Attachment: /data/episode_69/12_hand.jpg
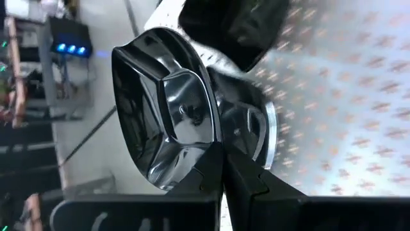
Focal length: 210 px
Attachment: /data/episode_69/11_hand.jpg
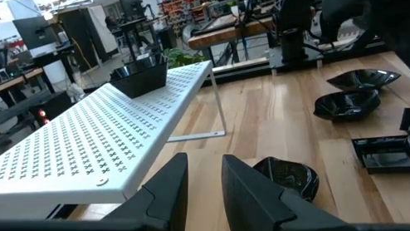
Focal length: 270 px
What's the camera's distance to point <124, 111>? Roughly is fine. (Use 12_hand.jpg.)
Maybe 15 cm.
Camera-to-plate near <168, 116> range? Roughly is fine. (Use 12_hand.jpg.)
It's about 14 cm away.
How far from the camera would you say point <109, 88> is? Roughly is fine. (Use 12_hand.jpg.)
It's roughly 271 cm from the lens.
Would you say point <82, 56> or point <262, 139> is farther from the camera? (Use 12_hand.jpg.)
Point <82, 56> is deeper.
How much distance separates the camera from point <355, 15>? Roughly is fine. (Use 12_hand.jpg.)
About 12 cm.
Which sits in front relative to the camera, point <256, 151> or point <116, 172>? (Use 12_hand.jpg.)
Should be point <256, 151>.
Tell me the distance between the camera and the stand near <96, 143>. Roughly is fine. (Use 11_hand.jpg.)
28 cm.
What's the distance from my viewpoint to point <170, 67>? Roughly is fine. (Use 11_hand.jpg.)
Point <170, 67> sits about 68 cm away.
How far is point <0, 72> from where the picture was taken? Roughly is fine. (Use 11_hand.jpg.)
262 cm from the camera.
